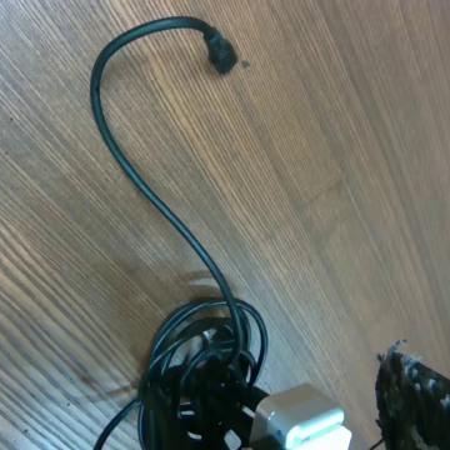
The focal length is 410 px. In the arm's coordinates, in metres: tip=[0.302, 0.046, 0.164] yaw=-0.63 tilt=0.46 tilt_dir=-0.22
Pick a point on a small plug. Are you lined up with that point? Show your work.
Small plug: pixel (219, 45)
Going straight down, the gripper lands at: (71, 205)
Offset right in the image ≈ 0.100 m
Offset up in the image ≈ 0.099 m
Image right, in the arm's axes = (cos(yaw), sin(yaw)) = (cos(-0.63), sin(-0.63)) = (0.808, -0.589)
Image up, in the arm's axes = (-sin(yaw), cos(yaw)) = (0.589, 0.808)
Move = offset right * image right + offset up * image up = 0.100 * (0.808, -0.589) + 0.099 * (0.589, 0.808) = (0.139, 0.021) m
Goal = tip + move = (0.302, 0.046) + (0.139, 0.021) = (0.441, 0.067) m
Length of the move = sqrt(0.139^2 + 0.021^2) = 0.141 m
Lined up (within 0.02 m)? 0.141 >= 0.02, so no
